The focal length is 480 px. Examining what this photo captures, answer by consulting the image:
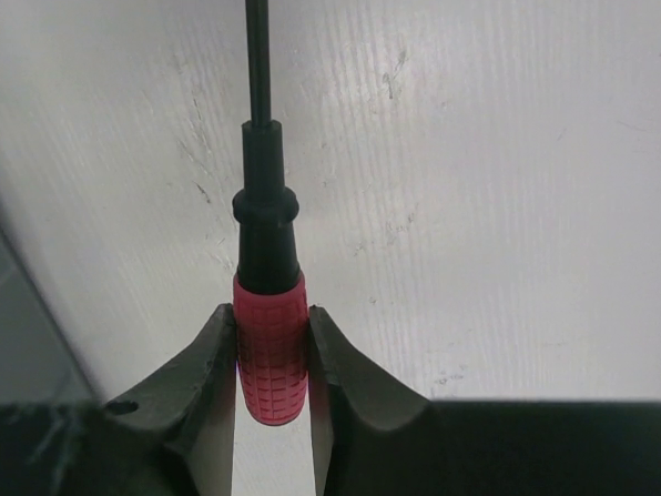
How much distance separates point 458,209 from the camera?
25.0 centimetres

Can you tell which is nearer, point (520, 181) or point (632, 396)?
point (520, 181)

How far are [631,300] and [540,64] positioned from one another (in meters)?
0.151

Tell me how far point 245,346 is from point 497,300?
0.618 ft

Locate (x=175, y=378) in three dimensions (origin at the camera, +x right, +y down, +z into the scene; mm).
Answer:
(-28, 23, 83)

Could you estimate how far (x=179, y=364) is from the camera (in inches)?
3.57

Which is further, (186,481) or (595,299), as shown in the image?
(595,299)

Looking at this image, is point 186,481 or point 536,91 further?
point 536,91

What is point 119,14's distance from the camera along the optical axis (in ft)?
0.625

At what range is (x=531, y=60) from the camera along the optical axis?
8.60 inches

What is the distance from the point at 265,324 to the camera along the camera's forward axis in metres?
0.127

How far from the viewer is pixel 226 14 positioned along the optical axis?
0.195m

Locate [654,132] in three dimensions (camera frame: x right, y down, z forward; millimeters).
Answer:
(151, -54, 241)

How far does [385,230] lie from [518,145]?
7.4cm

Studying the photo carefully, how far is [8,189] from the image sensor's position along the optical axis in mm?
220

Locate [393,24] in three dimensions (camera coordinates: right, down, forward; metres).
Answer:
(0.026, -0.094, 0.205)

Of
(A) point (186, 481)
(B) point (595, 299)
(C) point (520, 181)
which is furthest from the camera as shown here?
(B) point (595, 299)

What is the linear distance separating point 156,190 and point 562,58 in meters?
0.194

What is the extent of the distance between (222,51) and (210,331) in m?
0.139

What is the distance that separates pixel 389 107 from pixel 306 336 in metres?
0.129

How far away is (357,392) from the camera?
7.9 cm

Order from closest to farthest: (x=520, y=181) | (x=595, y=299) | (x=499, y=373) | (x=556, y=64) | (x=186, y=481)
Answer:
(x=186, y=481)
(x=556, y=64)
(x=520, y=181)
(x=595, y=299)
(x=499, y=373)

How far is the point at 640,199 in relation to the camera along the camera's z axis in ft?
0.845
